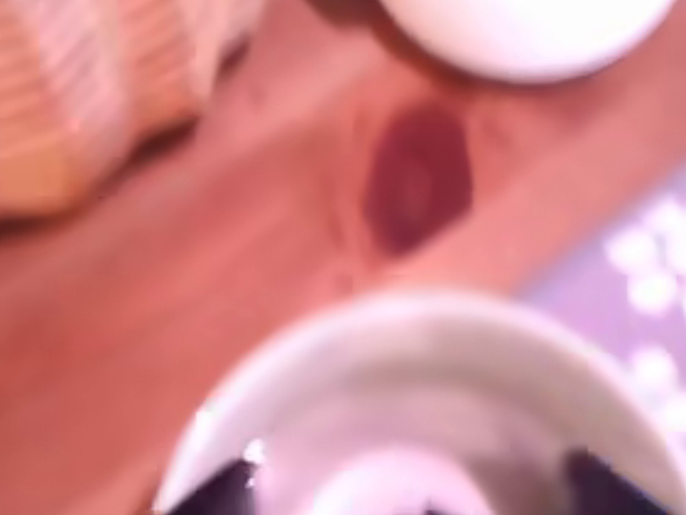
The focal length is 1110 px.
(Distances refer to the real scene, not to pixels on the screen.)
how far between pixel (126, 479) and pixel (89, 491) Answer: 0.8 centimetres
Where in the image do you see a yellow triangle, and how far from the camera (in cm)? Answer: not in the image
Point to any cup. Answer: (427, 322)
